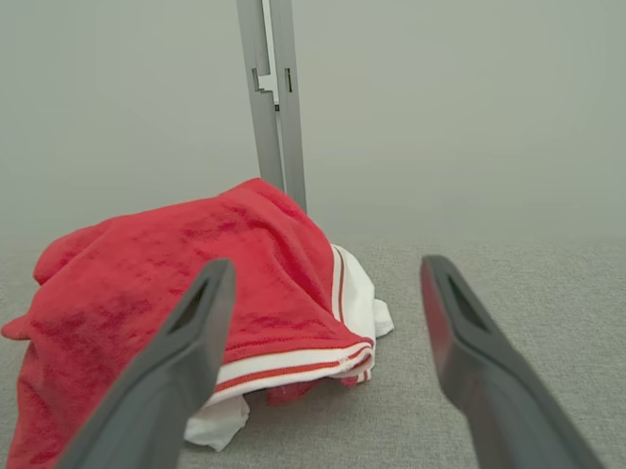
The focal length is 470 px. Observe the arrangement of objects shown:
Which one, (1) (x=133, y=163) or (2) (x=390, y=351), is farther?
(1) (x=133, y=163)

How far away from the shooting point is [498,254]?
1.419 ft

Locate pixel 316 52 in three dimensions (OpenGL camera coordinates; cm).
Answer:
(0.6, 27.2, -69.6)

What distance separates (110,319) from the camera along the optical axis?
0.761 feet

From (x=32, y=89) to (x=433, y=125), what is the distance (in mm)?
672

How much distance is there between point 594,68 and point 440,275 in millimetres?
713

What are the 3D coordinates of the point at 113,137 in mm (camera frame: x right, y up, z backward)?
(-345, 168, -807)

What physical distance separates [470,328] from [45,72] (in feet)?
2.895

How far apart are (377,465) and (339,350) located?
2.37 inches

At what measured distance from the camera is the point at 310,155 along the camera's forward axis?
0.768 m

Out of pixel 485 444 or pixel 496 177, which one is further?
pixel 496 177

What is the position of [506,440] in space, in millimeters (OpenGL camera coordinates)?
(28, -30, -67)

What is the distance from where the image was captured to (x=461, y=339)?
3.34 inches

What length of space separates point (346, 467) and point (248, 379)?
0.228ft

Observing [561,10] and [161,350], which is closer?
[161,350]

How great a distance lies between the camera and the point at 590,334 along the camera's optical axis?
0.316 metres

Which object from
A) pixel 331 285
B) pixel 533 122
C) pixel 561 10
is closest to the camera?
pixel 331 285

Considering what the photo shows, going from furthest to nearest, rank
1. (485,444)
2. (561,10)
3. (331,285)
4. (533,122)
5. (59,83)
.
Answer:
(59,83) > (533,122) > (561,10) > (331,285) > (485,444)

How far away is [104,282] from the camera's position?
0.774 feet

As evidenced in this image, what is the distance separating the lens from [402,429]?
25.4 centimetres

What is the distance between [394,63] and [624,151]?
0.374 m

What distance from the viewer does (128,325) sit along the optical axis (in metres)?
0.234

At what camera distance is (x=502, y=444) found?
67 millimetres
